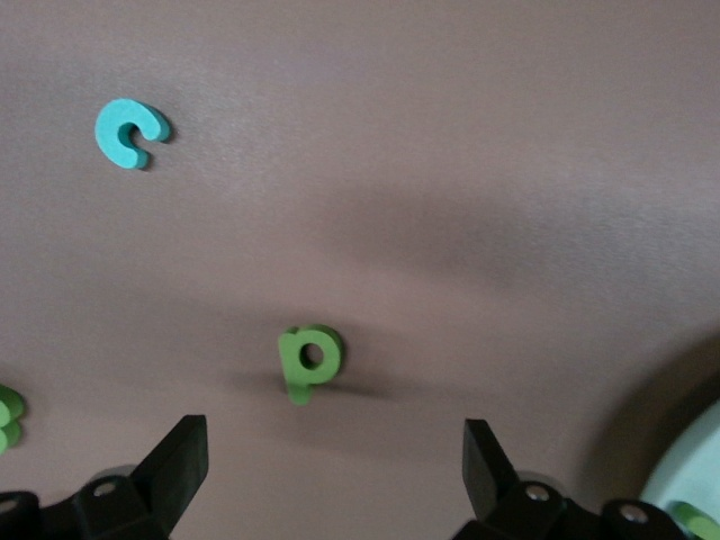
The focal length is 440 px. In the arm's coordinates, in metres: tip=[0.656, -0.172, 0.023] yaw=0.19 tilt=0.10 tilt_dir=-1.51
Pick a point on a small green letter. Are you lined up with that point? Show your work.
Small green letter: at (304, 371)
Spot straight below the gripper: (341, 402)
Gap right in the picture ≈ -0.014 m
Gap up in the picture ≈ 0.019 m
Picture right, in the arm's axes = (cos(yaw), sin(yaw)) = (cos(0.19), sin(0.19)) = (0.982, 0.189)
Picture up, in the arm's axes = (-sin(yaw), cos(yaw)) = (-0.189, 0.982)
Move = gap right · picture right + gap up · picture up = -0.014 · (0.982, 0.189) + 0.019 · (-0.189, 0.982) = (-0.017, 0.016) m
Target = tip + move = (0.656, -0.172) + (-0.017, 0.016) = (0.639, -0.156) m
Length of the move = √((-0.017)² + 0.016²) = 0.023 m
Lined up (within 0.02 m)? 0.023 ≥ 0.02, so no
